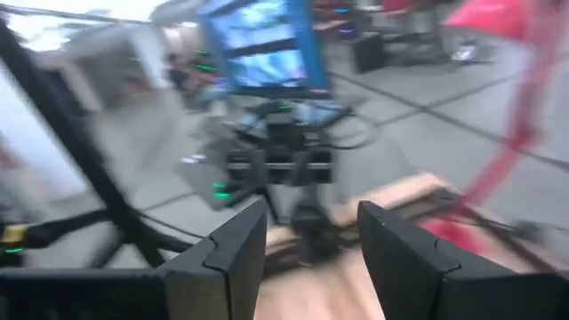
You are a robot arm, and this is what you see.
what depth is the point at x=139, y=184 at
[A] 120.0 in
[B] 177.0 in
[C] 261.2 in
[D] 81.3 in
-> [A] 120.0 in
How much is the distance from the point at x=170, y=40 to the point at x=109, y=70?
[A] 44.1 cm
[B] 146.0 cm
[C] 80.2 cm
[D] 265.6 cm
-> [C] 80.2 cm
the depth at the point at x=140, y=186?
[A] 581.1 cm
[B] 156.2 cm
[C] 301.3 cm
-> [C] 301.3 cm
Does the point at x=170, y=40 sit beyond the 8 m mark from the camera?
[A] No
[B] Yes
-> [A] No
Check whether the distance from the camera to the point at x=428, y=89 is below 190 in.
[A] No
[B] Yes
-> [B] Yes
